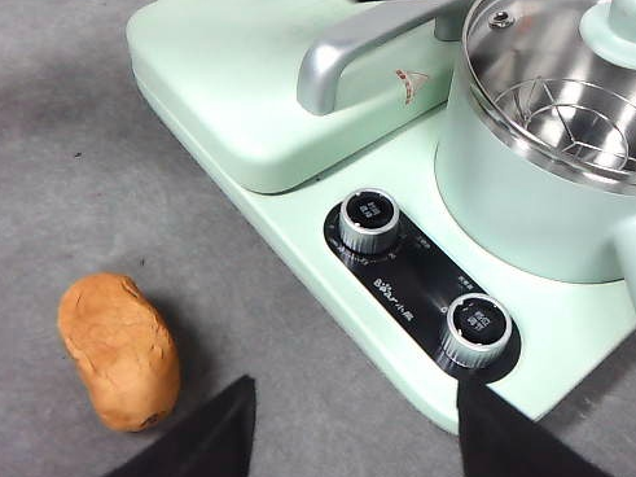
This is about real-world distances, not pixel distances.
A straight line from point (197,153) to point (472,208) would be 7.2 in long.
Checking point (197,153) against point (472,208), the farther from the camera turns out to be point (197,153).
Between point (389,349) and point (222,416), the distance is 8.2 in.
Along the camera's viewing axis, point (205,425) is 3.9 in out.
Given point (549,350) and point (193,471), the farther one from the lens is point (549,350).
Looking through the camera, point (222,416) is about 4.0 in away.
Point (389,349) lies at roughly 11.8 in from the camera.
